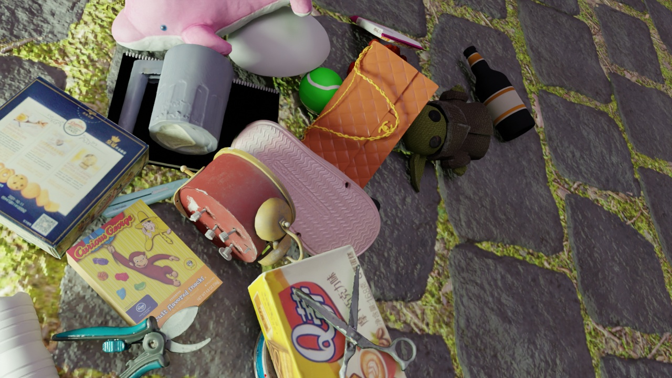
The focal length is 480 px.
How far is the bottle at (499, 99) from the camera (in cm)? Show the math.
Edges: (466, 47), (521, 135)
Real size ≈ 18.3 cm
Apparent size = √((521 − 466)² + (135 − 47)²) = 104 px
Distance = focal length × real size / apparent size = 480 × 18.3 / 104 = 84.5 cm
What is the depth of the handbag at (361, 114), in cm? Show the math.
Edges: (404, 59), (329, 162)
Real size ≈ 17.2 cm
Apparent size = √((404 − 329)² + (162 − 59)²) = 127 px
Distance = focal length × real size / apparent size = 480 × 17.2 / 127 = 65.0 cm
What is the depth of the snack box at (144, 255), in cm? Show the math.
Edges: (112, 218), (198, 306)
Real size ≈ 12.9 cm
Apparent size = √((198 − 112)² + (306 − 218)²) = 123 px
Distance = focal length × real size / apparent size = 480 × 12.9 / 123 = 50.3 cm
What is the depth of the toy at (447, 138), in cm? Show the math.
Edges: (410, 183), (489, 114)
Real size ≈ 16.0 cm
Apparent size = √((489 − 410)² + (183 − 114)²) = 105 px
Distance = focal length × real size / apparent size = 480 × 16.0 / 105 = 73.1 cm
